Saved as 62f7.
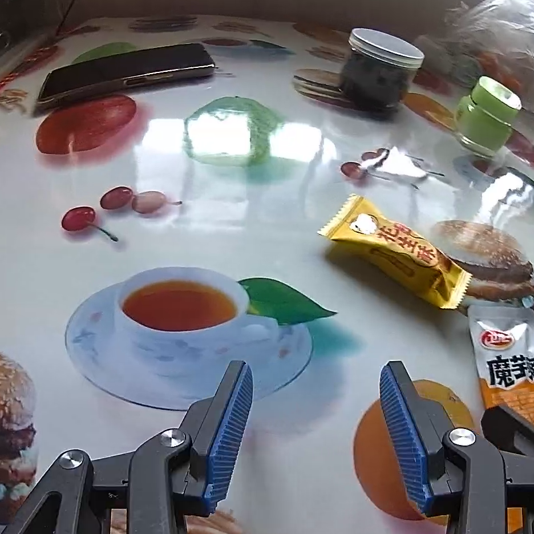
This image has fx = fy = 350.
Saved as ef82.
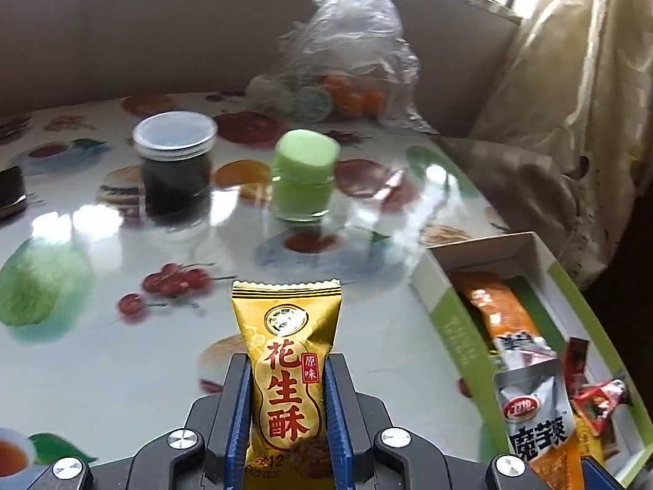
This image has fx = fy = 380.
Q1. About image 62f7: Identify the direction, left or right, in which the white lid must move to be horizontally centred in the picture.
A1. Left.

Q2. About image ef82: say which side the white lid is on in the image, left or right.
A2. Left.

